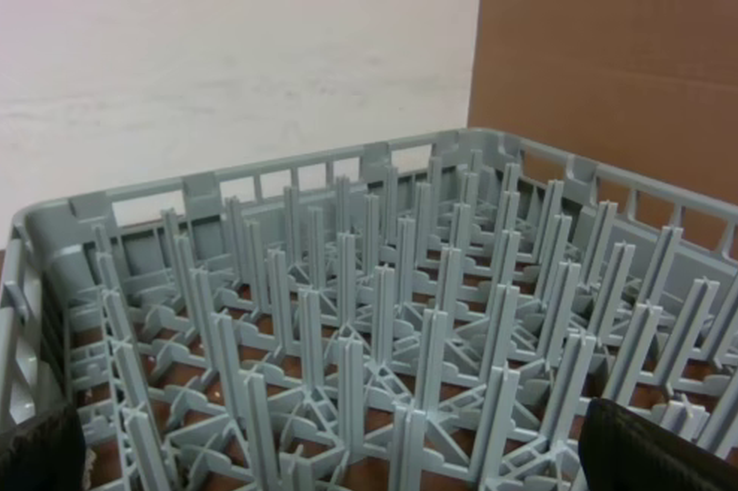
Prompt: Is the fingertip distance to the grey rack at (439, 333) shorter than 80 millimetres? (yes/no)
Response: no

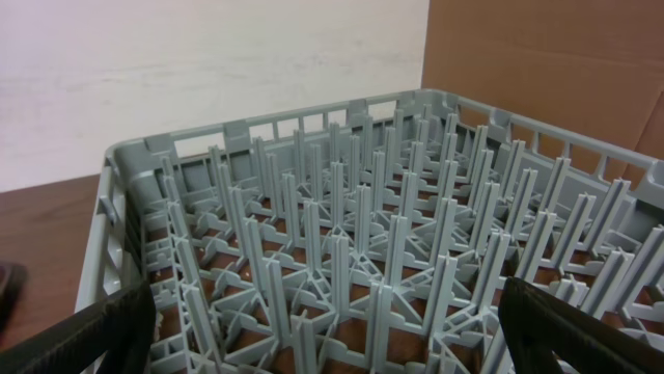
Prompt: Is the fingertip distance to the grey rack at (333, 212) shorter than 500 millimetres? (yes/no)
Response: yes

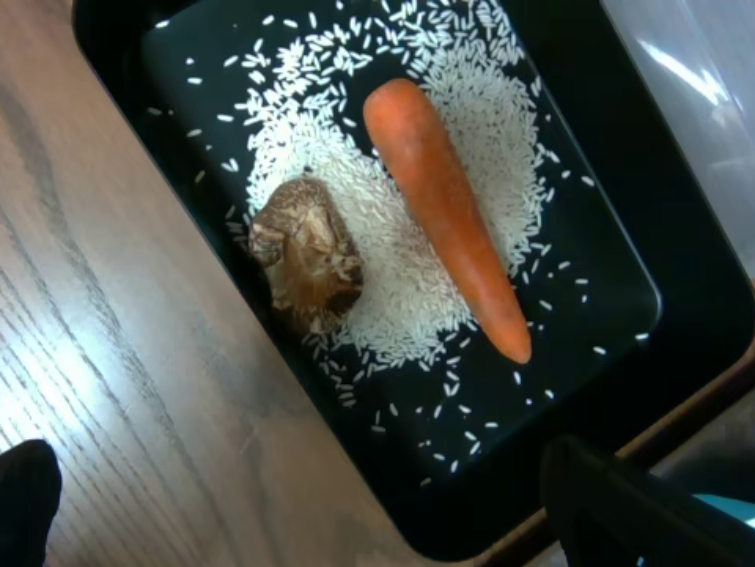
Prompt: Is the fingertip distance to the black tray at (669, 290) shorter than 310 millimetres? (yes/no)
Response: yes

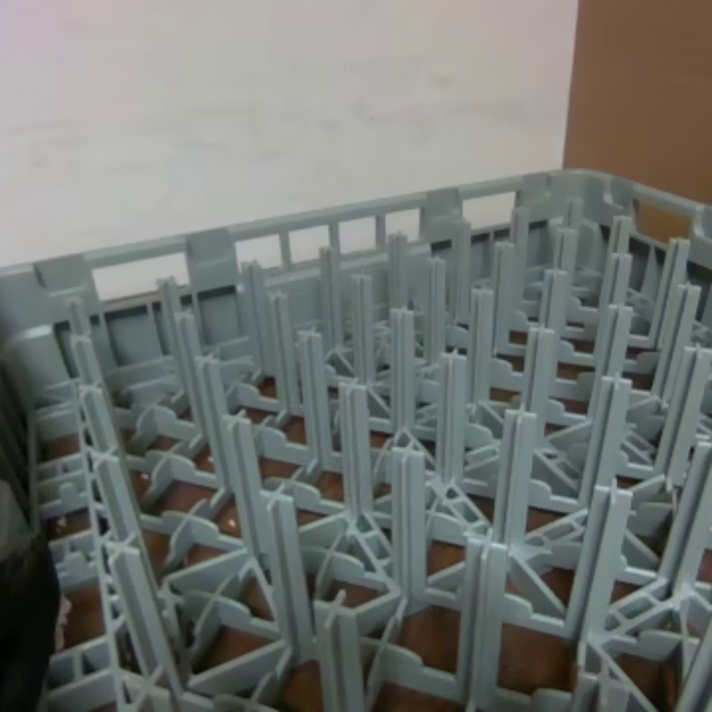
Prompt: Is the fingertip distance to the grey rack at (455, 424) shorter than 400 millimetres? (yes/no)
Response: yes

